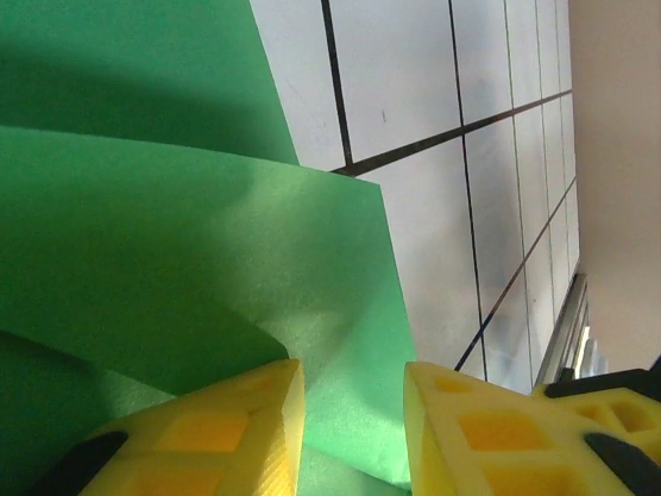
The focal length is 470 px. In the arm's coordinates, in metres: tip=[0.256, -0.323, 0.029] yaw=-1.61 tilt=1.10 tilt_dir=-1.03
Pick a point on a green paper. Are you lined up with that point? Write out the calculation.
Green paper: at (157, 263)
Spot straight below the gripper: (315, 377)
Offset right in the image ≈ -0.036 m
Offset up in the image ≈ 0.026 m
Image right, in the arm's axes = (cos(yaw), sin(yaw)) = (cos(-1.61), sin(-1.61)) = (-0.039, -0.999)
Image up, in the arm's axes = (-sin(yaw), cos(yaw)) = (0.999, -0.039)
Move = offset right × image right + offset up × image up = -0.036 × (-0.039, -0.999) + 0.026 × (0.999, -0.039) = (0.027, 0.035) m
Goal = tip + move = (0.256, -0.323) + (0.027, 0.035) = (0.283, -0.288) m
Distance to move = √(0.027² + 0.035²) = 0.044 m
Lined up (within 0.02 m)? 0.044 ≥ 0.02, so no
